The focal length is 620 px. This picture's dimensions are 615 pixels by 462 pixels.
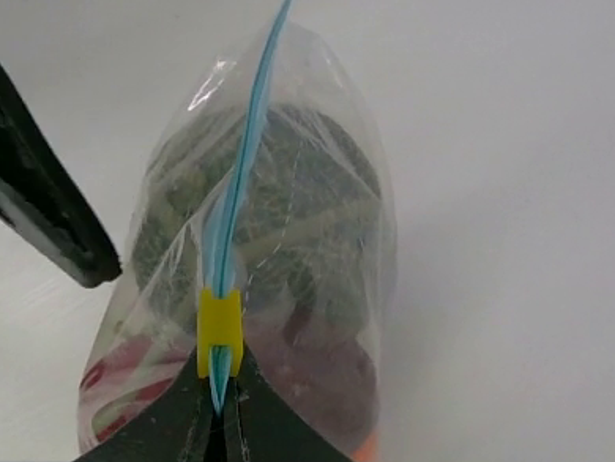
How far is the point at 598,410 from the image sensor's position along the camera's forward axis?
413mm

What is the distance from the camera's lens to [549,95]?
52.0 cm

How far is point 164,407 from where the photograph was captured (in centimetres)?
9.5

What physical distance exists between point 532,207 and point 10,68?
1.366 ft

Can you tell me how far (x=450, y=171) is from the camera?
0.479 meters

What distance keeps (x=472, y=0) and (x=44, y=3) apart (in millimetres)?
364

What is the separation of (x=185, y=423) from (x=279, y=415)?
15mm

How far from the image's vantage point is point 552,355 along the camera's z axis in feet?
1.396

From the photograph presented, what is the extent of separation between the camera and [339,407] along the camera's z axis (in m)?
0.218

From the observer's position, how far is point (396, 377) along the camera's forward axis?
406mm

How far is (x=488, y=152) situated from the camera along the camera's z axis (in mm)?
490

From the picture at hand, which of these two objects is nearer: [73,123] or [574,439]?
[574,439]

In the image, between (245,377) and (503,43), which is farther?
(503,43)

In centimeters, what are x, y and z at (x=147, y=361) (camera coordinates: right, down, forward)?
(-5.5, 4.5, 20.7)

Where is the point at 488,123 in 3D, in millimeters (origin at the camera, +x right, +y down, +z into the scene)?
(138, -82, 502)

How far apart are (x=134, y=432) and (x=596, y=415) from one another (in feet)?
1.305

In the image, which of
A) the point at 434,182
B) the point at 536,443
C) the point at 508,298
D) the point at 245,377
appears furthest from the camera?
the point at 434,182

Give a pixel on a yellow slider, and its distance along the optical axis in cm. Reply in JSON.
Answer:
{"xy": [218, 320], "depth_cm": 12.4}
